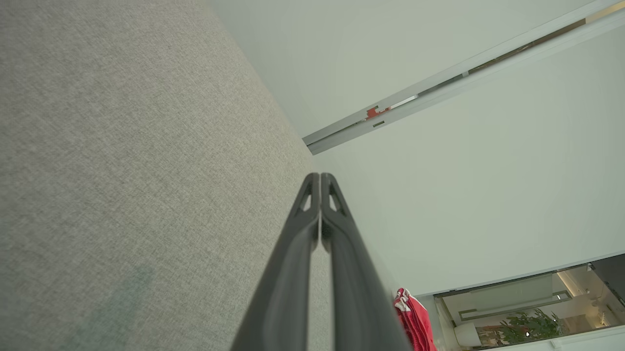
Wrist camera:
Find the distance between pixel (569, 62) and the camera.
Maybe 55.1 centimeters.
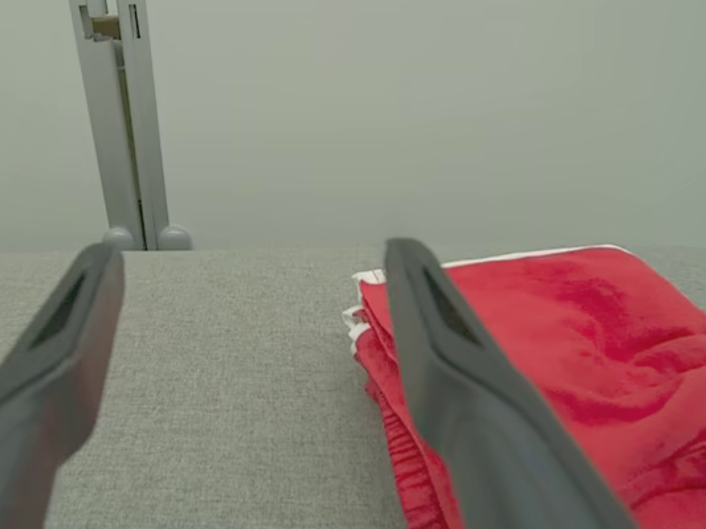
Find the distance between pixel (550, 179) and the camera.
Maybe 76.6 centimeters.
